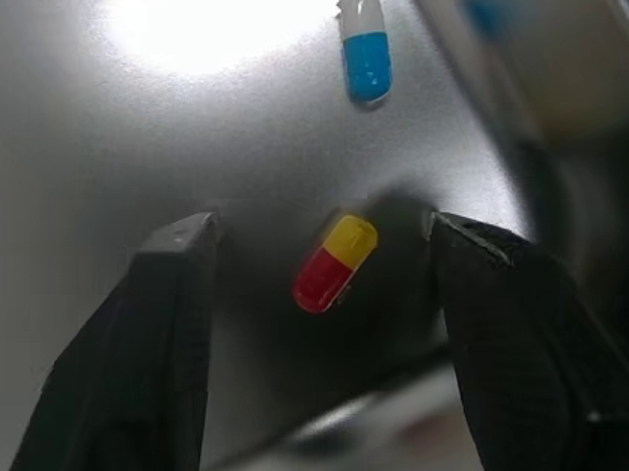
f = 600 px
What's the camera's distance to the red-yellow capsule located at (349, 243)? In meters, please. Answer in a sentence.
The red-yellow capsule located at (349, 243) has a depth from the camera of 0.100 meters.

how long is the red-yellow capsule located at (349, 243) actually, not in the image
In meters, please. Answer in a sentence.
Taking its longest dimension, the red-yellow capsule located at (349, 243) measures about 0.018 meters.

